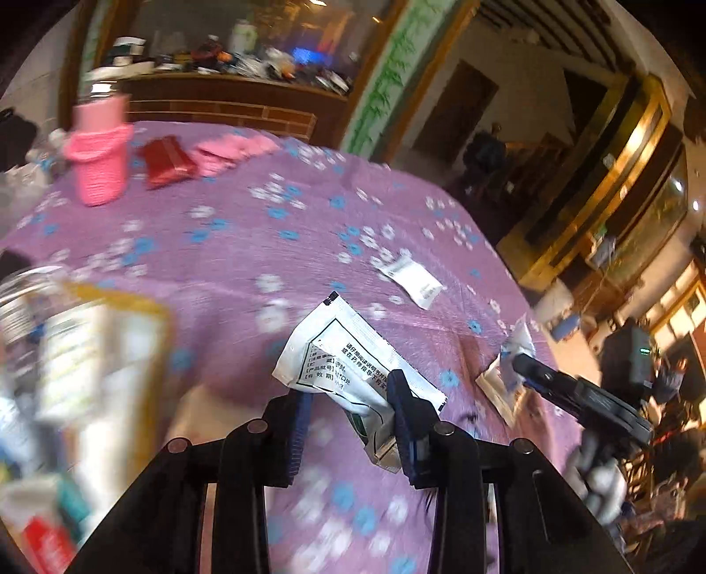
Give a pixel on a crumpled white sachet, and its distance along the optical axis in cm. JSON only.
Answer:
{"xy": [349, 353], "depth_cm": 12.9}

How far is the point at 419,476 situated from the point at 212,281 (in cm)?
23.6

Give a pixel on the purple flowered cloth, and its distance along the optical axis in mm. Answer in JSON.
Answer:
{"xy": [247, 247], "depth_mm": 280}

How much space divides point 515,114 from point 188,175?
535.8 centimetres

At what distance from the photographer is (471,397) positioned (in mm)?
266

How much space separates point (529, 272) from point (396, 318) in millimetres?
2115

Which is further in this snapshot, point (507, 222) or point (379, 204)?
point (507, 222)

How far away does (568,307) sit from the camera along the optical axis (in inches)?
74.33

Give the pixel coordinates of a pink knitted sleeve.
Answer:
[102,150]

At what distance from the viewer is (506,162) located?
95.77 inches

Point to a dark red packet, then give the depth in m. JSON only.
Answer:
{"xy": [168, 161], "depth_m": 0.295}

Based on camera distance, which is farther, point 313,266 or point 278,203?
point 278,203

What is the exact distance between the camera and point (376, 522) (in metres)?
0.156

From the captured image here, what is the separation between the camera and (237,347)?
0.205m

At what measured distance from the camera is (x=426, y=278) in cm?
36.0

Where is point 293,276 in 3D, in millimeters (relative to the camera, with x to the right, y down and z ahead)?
(-58, -30, 281)

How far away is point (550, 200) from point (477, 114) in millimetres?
3186

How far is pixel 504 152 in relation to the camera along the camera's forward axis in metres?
2.343

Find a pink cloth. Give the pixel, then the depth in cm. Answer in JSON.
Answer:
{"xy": [234, 148], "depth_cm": 36.1}

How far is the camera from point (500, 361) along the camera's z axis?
248mm

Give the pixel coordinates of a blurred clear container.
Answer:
(66, 349)

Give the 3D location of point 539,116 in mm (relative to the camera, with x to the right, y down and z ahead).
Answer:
(3431, -3381, 3035)

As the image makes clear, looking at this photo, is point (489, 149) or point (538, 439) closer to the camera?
point (538, 439)
